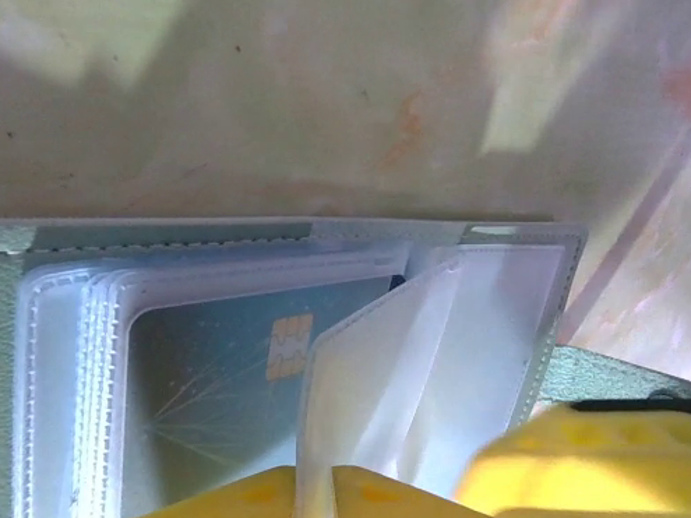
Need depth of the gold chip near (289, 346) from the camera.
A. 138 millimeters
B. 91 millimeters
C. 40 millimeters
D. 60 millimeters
B

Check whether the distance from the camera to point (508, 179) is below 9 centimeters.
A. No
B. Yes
A

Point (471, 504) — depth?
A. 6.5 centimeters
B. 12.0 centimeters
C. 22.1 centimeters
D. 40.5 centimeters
B

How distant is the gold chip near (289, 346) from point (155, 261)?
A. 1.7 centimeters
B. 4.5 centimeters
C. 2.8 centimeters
C

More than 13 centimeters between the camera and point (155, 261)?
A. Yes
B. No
B

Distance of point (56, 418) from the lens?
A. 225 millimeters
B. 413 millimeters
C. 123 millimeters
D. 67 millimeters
D

